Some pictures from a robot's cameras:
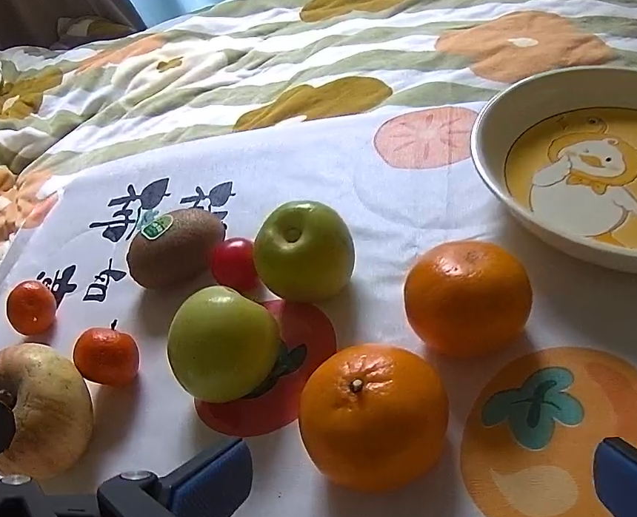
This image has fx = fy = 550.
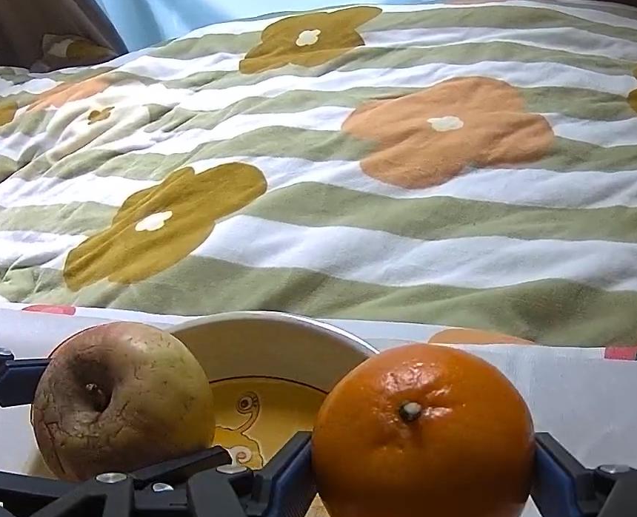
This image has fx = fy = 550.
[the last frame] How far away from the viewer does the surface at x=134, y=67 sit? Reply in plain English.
Seen from the camera, the surface at x=134, y=67 lies at a depth of 116.2cm.
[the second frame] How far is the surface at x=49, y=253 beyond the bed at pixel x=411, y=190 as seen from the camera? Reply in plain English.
Compared with the bed at pixel x=411, y=190, the surface at x=49, y=253 is farther from the lens by 12.8cm.
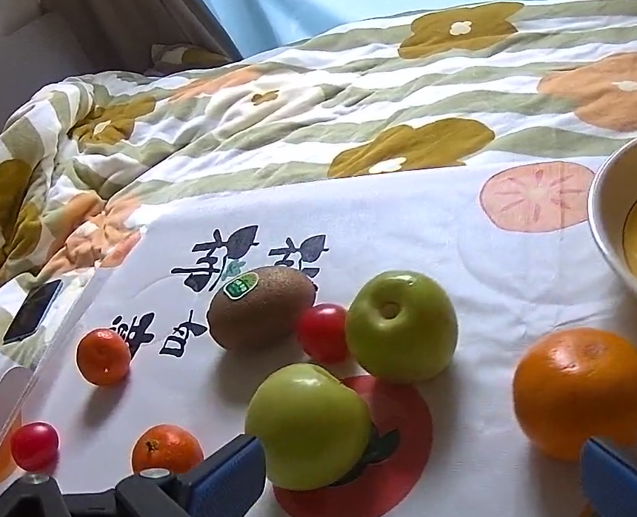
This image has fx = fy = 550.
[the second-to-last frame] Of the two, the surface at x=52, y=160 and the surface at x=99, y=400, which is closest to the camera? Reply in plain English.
Between the surface at x=52, y=160 and the surface at x=99, y=400, the lens is nearest to the surface at x=99, y=400.
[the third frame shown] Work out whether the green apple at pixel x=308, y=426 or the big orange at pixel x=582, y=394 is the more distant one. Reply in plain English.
Between the green apple at pixel x=308, y=426 and the big orange at pixel x=582, y=394, the more distant from the lens is the green apple.
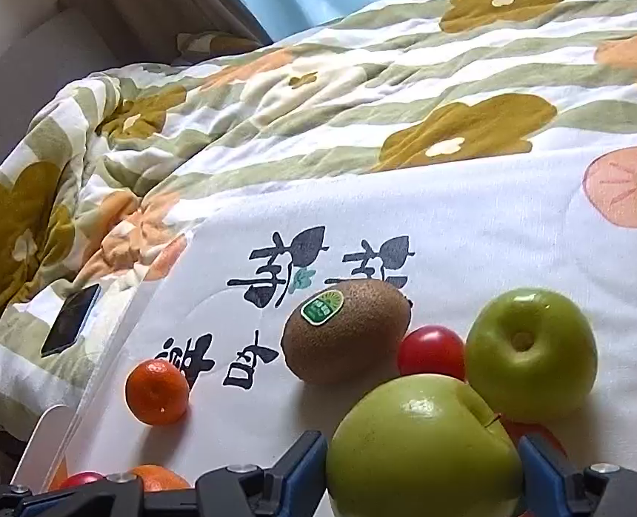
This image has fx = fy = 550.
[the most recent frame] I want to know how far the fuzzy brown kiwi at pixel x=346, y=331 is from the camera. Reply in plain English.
Looking through the camera, the fuzzy brown kiwi at pixel x=346, y=331 is about 24.6cm away.
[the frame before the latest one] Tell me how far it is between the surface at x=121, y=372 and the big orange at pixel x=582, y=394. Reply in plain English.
Between the surface at x=121, y=372 and the big orange at pixel x=582, y=394, the distance is 27.4cm.
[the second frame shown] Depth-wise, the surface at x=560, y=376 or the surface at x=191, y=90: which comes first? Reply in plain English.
Between the surface at x=560, y=376 and the surface at x=191, y=90, the one more in the foreground is the surface at x=560, y=376.
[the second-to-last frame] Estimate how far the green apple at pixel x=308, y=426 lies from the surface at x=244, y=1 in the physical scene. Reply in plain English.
A straight line from the surface at x=244, y=1 to the green apple at pixel x=308, y=426 would be 167.8cm long.
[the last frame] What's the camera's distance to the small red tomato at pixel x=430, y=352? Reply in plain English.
From where the picture was taken, the small red tomato at pixel x=430, y=352 is about 22.7cm away.
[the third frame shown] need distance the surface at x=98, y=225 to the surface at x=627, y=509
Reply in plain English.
The estimated distance from the surface at x=627, y=509 to the surface at x=98, y=225 is 104.5cm.
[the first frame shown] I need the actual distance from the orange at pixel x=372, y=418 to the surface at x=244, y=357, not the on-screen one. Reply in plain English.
In the real scene, the orange at pixel x=372, y=418 and the surface at x=244, y=357 are separated by 7.6cm, point to point.
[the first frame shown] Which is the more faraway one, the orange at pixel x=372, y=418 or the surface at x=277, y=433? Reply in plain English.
Of the pair the orange at pixel x=372, y=418 and the surface at x=277, y=433, the one farther out is the surface at x=277, y=433.
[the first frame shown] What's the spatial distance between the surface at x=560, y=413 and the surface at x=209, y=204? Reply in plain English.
Between the surface at x=560, y=413 and the surface at x=209, y=204, the distance is 27.7cm.
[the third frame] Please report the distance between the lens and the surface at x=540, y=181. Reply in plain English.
The surface at x=540, y=181 has a depth from the camera of 34.6cm.
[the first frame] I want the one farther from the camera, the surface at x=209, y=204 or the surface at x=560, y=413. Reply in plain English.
Comparing the surface at x=560, y=413 and the surface at x=209, y=204, the more distant object is the surface at x=209, y=204.
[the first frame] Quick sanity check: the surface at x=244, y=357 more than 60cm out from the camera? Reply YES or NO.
NO
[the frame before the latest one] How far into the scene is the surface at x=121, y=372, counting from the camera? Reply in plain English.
The distance between the lens and the surface at x=121, y=372 is 33.6cm.
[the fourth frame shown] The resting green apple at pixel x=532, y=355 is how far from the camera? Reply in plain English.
From the lens, the resting green apple at pixel x=532, y=355 is about 18.2cm away.
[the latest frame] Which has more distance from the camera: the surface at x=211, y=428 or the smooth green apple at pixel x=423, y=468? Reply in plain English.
Looking at the smooth green apple at pixel x=423, y=468 and the surface at x=211, y=428, the one further back is the surface at x=211, y=428.
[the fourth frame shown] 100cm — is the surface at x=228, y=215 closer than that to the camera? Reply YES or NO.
YES
